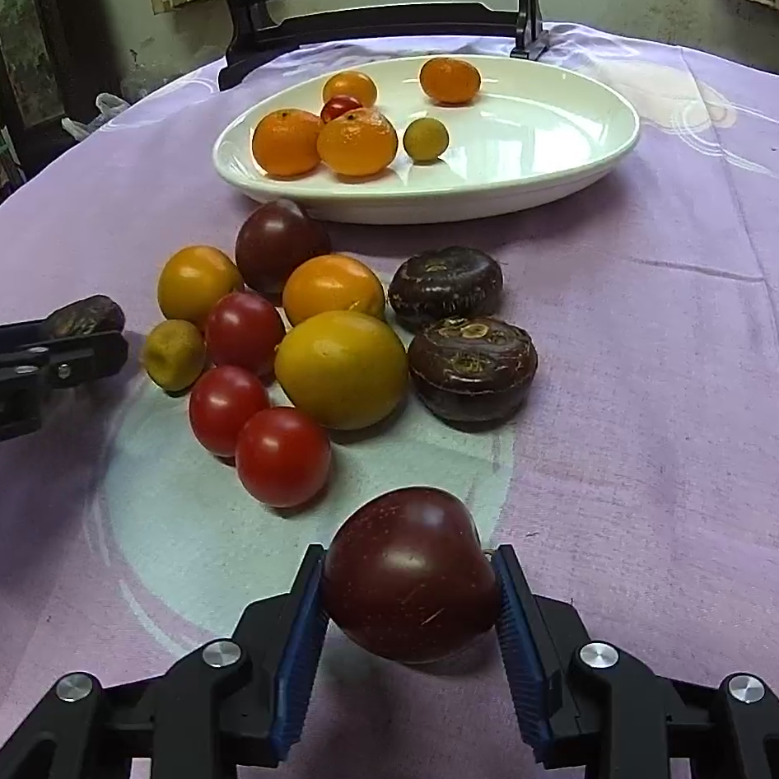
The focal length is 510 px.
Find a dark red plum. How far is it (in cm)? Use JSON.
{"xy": [409, 573], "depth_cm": 9.5}
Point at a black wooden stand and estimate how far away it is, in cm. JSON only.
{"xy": [375, 9], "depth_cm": 41.4}
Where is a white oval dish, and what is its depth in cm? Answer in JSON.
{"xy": [540, 142], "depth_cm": 26.5}
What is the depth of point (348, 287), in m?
0.169
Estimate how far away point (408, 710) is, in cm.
11.5
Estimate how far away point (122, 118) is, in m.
0.422
